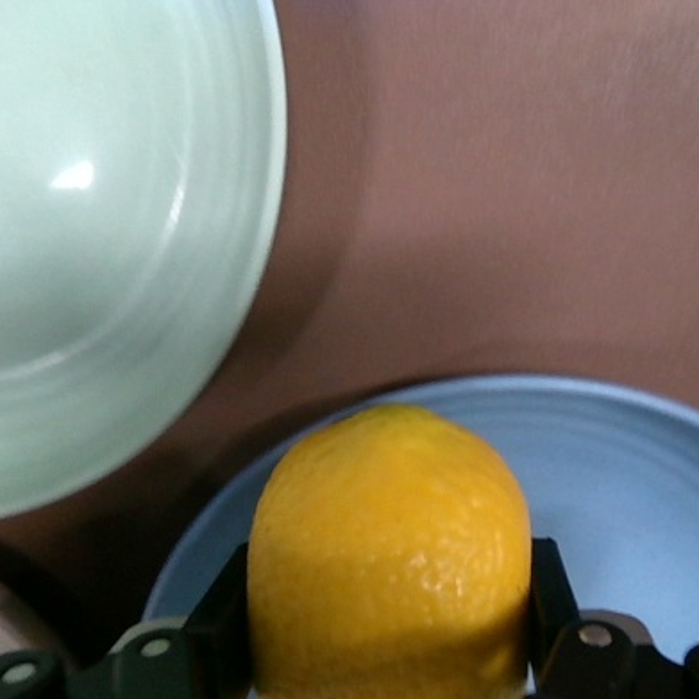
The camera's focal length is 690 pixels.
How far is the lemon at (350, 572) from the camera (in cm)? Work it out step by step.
True size ≈ 5.4 cm
Endpoints: (247, 572), (530, 572)
Size in pixels = 530 − 247 = 283 px
Depth = focal length × true size / size in pixels = 690 × 5.4 / 283 = 13.2 cm
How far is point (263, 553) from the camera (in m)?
0.131
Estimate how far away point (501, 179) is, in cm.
16.8
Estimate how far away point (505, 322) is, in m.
0.176
